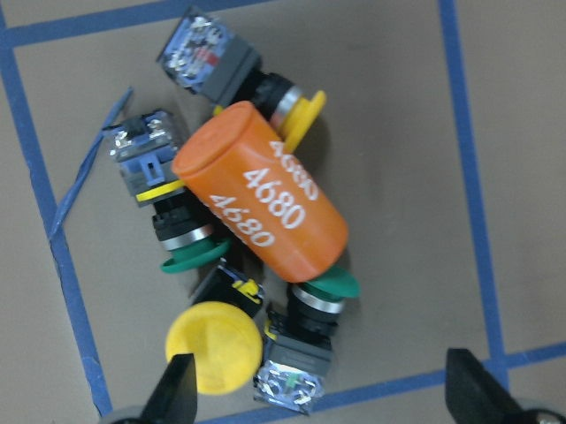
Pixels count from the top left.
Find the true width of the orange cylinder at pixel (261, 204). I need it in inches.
1.7
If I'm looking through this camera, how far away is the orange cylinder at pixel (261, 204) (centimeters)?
17.2
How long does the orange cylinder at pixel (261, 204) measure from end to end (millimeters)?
89
